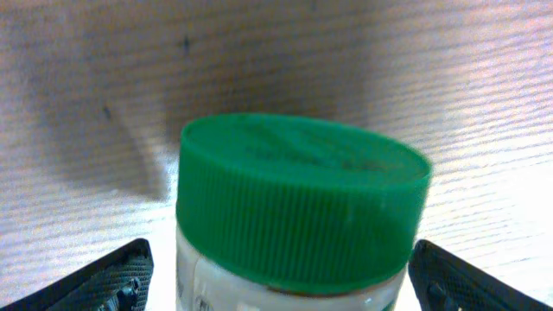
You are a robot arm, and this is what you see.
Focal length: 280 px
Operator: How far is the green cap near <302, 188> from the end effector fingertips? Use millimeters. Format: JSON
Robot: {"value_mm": 40}
